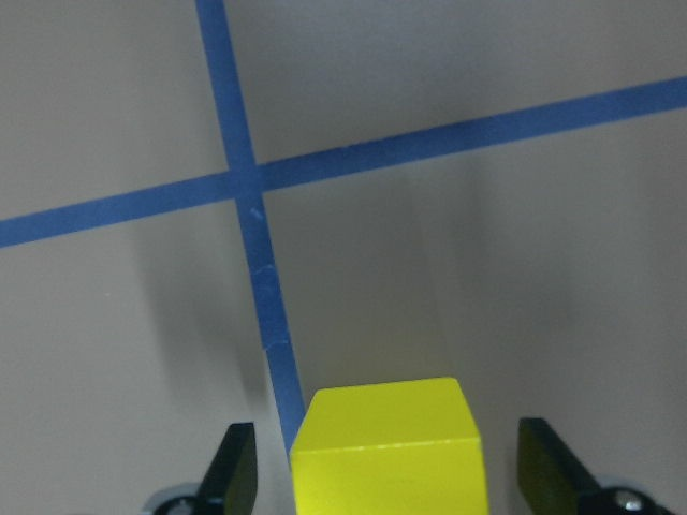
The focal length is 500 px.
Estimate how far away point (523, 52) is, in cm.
16.5
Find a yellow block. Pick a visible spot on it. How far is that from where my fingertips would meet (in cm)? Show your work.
Where the fingertips would meet: pixel (385, 437), depth ≈ 16.0 cm
Yellow block: pixel (392, 447), depth ≈ 12.6 cm
Ahead = object depth - fingertip depth = 12.6 - 16.0 = -3.4 cm
Right of the fingertips ≈ -0.1 cm
Down from the fingertips ≈ -1.0 cm
Straight-line distance = √(ahead² + right² + down²) = √((-3.4)² + (-0.1)² + (-1.0)²) = 3.5 cm
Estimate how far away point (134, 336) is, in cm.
18.2
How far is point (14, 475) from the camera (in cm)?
18.9
